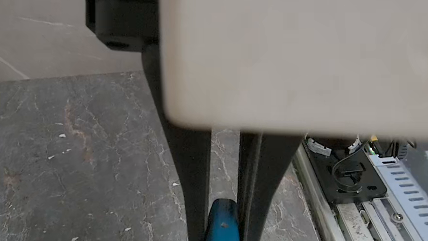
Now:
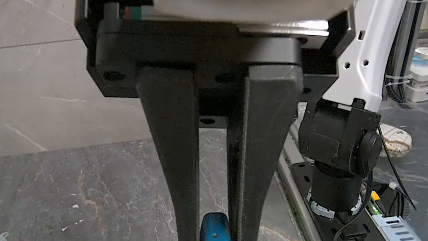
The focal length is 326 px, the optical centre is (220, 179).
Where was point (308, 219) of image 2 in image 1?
[304, 158]
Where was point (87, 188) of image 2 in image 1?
[74, 118]
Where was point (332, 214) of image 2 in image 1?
[328, 151]
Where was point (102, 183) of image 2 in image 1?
[90, 113]
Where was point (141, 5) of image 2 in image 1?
moved
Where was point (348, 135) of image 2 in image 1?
moved
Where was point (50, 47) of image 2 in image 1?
out of view
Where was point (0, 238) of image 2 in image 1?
out of view
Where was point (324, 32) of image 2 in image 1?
out of view
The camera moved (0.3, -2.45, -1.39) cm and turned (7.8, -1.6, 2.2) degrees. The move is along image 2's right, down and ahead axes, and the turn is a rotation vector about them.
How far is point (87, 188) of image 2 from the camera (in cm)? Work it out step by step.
Match in image 1: (74, 118)
Lens distortion: small, but non-square pixels can throw off triangulation
Estimated depth ≈ 54.6 cm
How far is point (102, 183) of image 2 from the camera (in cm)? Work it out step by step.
Match in image 1: (90, 113)
Lens distortion: small, but non-square pixels can throw off triangulation
Estimated depth ≈ 55.3 cm
